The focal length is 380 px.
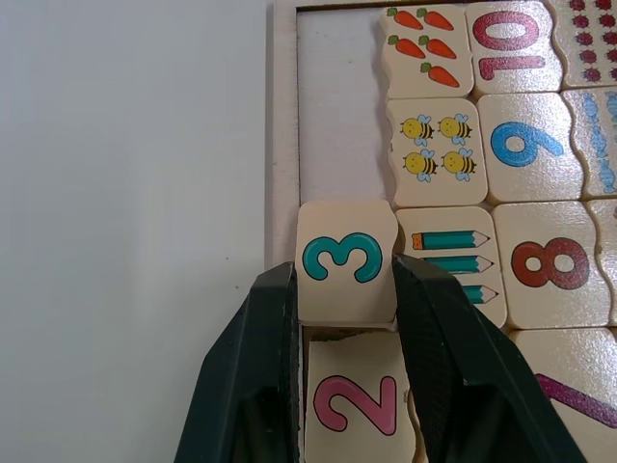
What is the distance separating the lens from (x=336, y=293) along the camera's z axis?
0.101 meters

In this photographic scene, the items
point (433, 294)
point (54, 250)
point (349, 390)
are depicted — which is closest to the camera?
point (433, 294)

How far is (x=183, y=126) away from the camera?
0.430ft

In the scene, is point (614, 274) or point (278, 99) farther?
point (278, 99)

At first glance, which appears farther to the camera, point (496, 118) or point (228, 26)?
point (228, 26)

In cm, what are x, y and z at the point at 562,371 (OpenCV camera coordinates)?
(6.8, 3.7, 10.0)

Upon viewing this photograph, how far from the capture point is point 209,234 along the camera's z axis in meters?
0.119

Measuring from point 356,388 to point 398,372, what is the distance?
0.012 meters

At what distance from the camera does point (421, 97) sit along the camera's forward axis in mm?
125

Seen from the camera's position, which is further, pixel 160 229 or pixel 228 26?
pixel 228 26

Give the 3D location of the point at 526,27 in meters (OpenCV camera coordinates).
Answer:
(0.075, -0.070, 0.128)

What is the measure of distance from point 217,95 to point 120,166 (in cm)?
4.1

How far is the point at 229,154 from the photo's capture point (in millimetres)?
126

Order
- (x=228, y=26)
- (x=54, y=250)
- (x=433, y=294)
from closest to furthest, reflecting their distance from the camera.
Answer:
(x=433, y=294) → (x=54, y=250) → (x=228, y=26)

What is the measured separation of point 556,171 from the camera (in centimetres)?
11.4

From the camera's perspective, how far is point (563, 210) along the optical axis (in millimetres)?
111

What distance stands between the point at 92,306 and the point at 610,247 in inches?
6.09

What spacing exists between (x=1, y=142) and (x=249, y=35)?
9.8 centimetres

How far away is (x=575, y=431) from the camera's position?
0.096 metres

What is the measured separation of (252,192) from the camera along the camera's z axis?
12.2cm

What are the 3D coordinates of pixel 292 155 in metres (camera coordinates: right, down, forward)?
(-0.005, -0.025, 0.124)

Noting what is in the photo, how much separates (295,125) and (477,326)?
0.087 meters
